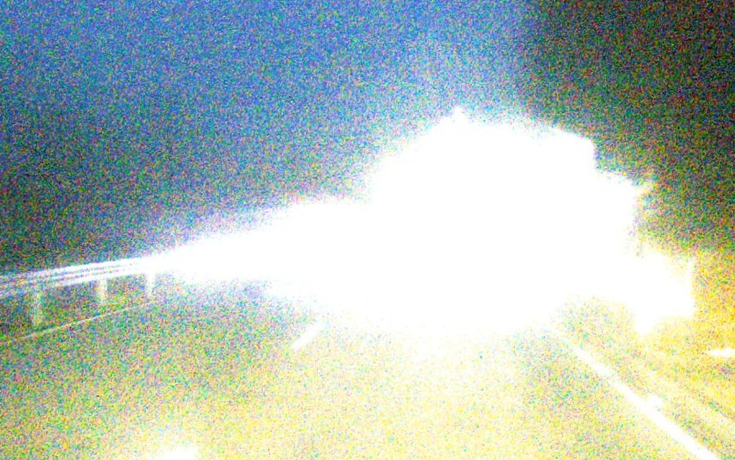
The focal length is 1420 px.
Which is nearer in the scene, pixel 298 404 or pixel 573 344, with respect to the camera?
pixel 298 404

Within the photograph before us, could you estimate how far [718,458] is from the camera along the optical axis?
8.87 metres

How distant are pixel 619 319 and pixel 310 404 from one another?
757 centimetres

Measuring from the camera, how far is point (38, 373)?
45.5ft

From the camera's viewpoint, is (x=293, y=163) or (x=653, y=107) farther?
(x=293, y=163)

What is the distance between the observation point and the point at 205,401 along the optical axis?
11.8 meters

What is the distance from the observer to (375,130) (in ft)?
205

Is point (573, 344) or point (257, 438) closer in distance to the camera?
point (257, 438)

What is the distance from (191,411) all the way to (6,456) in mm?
2174

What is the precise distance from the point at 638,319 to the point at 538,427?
828 centimetres

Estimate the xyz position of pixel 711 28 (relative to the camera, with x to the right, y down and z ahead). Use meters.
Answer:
(6.36, -3.55, 25.93)

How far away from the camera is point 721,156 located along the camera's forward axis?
2447cm

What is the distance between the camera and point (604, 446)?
9.45m

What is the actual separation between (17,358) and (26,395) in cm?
383

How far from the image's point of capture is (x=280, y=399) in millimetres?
12104

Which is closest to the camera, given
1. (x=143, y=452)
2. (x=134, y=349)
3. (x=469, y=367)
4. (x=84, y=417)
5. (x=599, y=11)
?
(x=143, y=452)

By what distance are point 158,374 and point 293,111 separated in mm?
48954

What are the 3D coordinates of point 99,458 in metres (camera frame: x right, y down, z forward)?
(-1.68, 1.36, 9.03)

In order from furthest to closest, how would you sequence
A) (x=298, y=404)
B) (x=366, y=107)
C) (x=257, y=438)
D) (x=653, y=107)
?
(x=366, y=107) > (x=653, y=107) > (x=298, y=404) > (x=257, y=438)

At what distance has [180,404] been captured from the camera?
1138 centimetres

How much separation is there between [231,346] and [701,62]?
1175 cm

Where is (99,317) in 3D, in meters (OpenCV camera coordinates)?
(-4.13, 1.30, 22.36)

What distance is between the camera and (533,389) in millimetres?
12927
